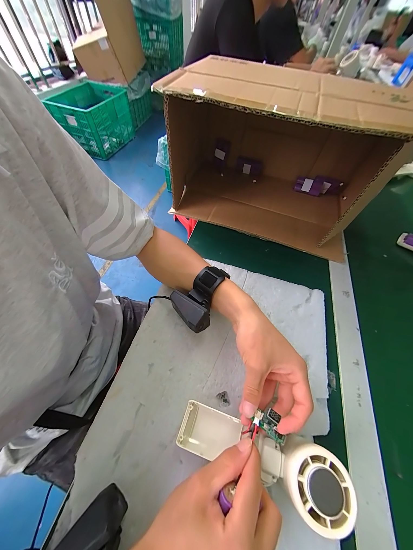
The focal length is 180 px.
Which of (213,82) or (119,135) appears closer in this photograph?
(213,82)

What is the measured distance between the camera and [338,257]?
0.39 metres

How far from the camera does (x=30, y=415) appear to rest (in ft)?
0.79

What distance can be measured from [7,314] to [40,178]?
5.33 inches

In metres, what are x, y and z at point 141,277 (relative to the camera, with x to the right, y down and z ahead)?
(-0.422, 0.013, 1.182)

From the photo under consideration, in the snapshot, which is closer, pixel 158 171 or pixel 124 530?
pixel 124 530

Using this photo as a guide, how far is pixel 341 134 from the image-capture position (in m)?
0.39

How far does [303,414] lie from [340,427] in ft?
0.37

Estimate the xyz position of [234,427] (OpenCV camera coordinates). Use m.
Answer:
(0.032, 0.176, 0.209)

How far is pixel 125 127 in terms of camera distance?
6.410ft

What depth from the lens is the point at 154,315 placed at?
11.55 inches

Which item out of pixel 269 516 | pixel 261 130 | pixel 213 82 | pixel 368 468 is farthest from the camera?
pixel 261 130

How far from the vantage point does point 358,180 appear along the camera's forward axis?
0.46 metres

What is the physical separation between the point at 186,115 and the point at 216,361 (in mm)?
648

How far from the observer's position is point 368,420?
242 millimetres

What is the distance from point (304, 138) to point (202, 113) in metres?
0.27

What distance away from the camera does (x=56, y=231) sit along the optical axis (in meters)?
0.21

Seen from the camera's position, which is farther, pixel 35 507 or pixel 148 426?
pixel 35 507

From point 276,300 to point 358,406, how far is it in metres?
0.18

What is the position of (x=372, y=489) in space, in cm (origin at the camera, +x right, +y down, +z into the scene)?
(19.0, 24.6, 20.8)

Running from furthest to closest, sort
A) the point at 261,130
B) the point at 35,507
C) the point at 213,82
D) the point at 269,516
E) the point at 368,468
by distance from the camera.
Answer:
the point at 35,507 > the point at 261,130 > the point at 213,82 > the point at 368,468 > the point at 269,516

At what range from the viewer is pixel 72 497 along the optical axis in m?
0.18

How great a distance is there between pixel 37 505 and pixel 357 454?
44.96 inches
